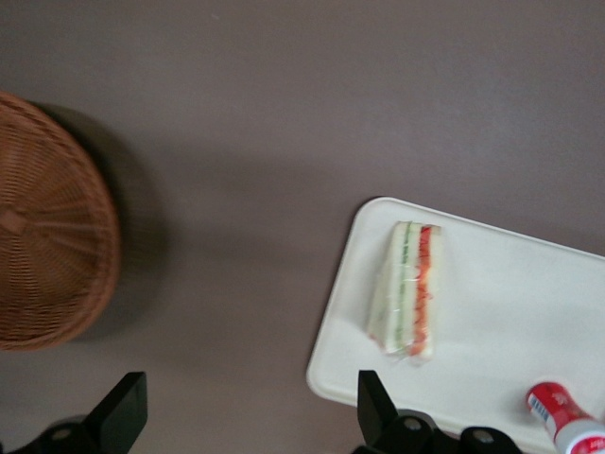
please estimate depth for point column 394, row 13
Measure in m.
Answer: About 0.363 m
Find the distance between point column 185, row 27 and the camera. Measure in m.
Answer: About 0.378 m
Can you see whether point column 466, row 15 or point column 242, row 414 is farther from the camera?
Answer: Point column 242, row 414
